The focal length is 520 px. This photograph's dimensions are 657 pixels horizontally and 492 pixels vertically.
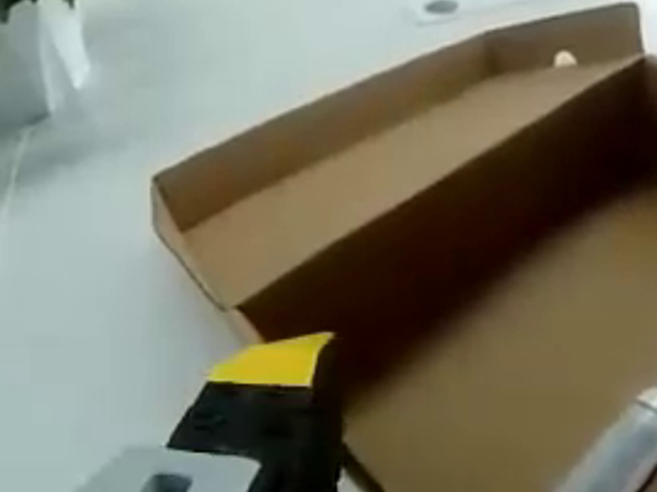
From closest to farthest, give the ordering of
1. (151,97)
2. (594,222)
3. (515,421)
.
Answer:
(515,421) → (594,222) → (151,97)

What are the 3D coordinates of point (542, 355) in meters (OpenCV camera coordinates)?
(0.105, 0.059, 0.250)

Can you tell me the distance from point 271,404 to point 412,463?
6.23 inches

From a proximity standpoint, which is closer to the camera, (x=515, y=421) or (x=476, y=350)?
(x=515, y=421)

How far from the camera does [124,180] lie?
0.409 m

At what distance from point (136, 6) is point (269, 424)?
74.2cm

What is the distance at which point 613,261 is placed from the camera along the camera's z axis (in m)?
0.275

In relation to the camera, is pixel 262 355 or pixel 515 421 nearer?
pixel 262 355

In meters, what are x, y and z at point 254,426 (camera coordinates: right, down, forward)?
(-0.015, 0.032, 0.089)

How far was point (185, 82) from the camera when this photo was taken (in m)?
0.499

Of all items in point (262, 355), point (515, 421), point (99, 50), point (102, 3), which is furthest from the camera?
point (102, 3)

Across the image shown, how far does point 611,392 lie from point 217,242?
21.6 cm

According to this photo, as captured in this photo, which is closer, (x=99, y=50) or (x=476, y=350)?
(x=476, y=350)

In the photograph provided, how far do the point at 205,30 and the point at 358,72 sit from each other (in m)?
0.232

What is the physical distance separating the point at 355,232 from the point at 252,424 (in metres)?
0.135

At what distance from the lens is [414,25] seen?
51.3cm

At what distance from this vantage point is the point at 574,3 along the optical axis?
20.01 inches

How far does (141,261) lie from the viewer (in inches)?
13.71

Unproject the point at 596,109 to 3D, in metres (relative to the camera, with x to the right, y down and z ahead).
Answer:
(0.157, -0.079, 0.270)

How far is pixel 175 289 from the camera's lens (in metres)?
0.328

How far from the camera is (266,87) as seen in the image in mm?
466

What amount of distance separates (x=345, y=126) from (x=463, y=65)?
11.8 centimetres

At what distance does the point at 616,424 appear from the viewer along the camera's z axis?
0.197 m
